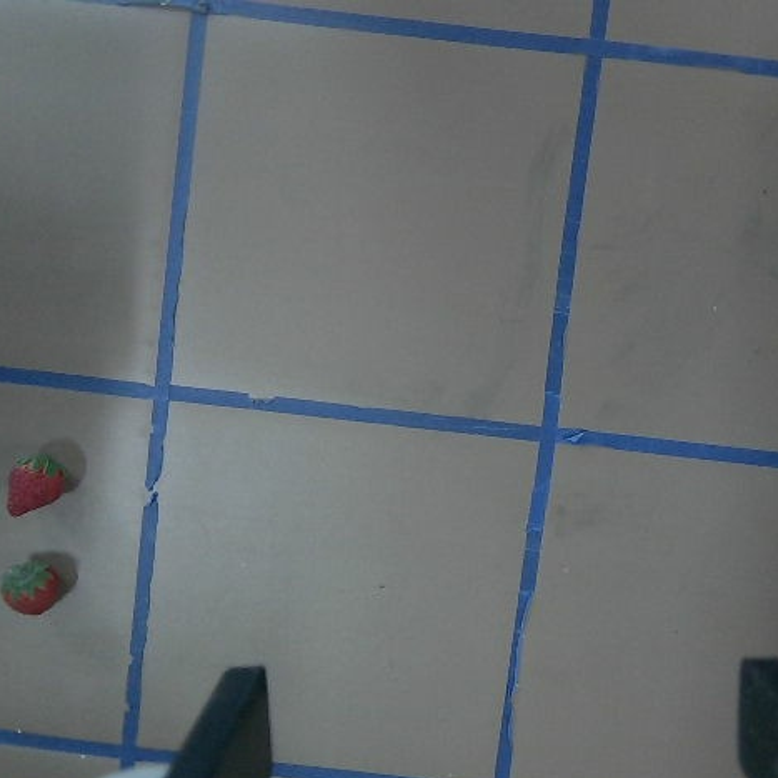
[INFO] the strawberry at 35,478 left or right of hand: Left
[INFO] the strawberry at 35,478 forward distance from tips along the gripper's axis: 29.6 centimeters
